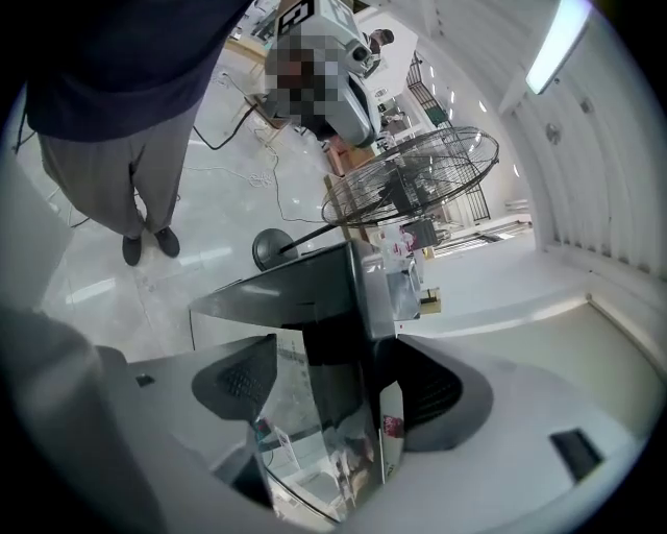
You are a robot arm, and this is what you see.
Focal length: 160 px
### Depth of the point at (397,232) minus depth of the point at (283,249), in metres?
1.0 m

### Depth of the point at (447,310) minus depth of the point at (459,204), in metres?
-4.5 m

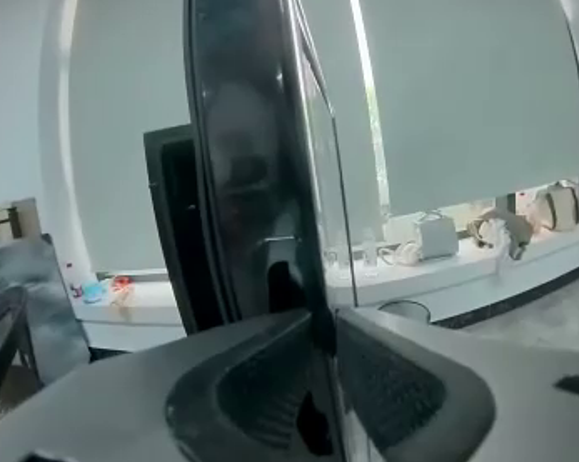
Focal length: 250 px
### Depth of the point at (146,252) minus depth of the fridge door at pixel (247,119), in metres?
1.3 m

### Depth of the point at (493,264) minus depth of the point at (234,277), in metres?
1.0 m

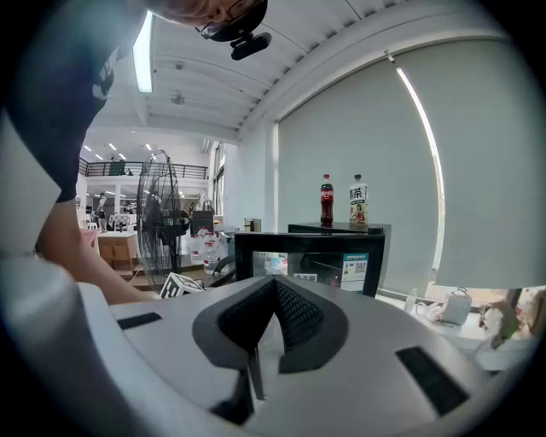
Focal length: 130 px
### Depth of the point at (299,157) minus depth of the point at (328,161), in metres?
0.3 m

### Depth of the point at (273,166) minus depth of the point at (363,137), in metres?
1.0 m

